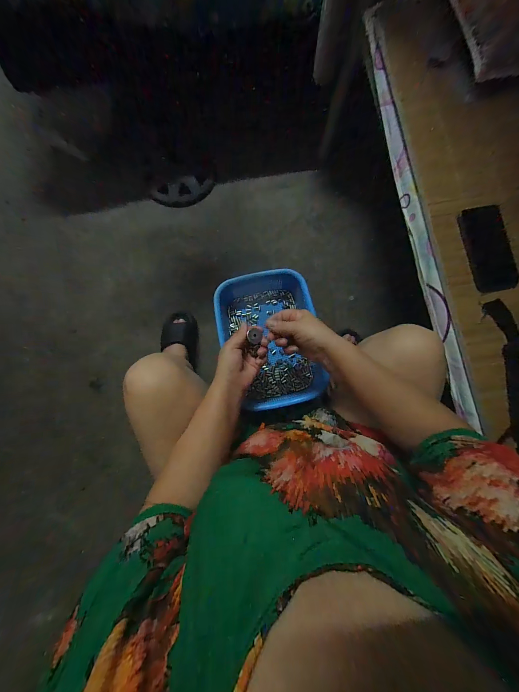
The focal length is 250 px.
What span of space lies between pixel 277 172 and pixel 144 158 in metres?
0.479

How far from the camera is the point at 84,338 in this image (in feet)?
2.853

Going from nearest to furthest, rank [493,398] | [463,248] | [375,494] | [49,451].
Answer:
[375,494]
[493,398]
[463,248]
[49,451]

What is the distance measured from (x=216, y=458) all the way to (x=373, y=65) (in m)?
0.924

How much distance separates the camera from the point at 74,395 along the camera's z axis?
0.874 meters

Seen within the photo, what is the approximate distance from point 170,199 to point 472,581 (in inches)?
46.82

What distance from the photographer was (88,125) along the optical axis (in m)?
0.789

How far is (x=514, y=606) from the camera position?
0.147 metres

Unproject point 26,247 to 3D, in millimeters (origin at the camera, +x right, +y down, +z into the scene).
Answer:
(-874, -369, 929)

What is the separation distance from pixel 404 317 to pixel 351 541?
75.0cm

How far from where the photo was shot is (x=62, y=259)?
881mm

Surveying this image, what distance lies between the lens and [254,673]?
0.135 meters

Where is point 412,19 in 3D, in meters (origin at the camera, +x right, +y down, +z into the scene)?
(0.351, -0.752, 0.570)

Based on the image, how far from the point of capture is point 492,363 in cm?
46.6

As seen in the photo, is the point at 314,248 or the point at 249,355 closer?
the point at 249,355

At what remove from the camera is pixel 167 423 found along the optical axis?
37.9 centimetres

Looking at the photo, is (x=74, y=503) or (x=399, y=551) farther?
(x=74, y=503)

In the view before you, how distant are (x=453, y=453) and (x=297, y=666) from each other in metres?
0.264

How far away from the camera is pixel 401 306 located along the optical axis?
788 millimetres

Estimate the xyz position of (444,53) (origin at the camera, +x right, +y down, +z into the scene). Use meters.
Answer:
(0.415, -0.656, 0.556)

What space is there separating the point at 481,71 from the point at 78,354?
1304mm

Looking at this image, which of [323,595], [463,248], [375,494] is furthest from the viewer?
[463,248]

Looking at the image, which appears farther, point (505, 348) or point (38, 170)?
point (38, 170)
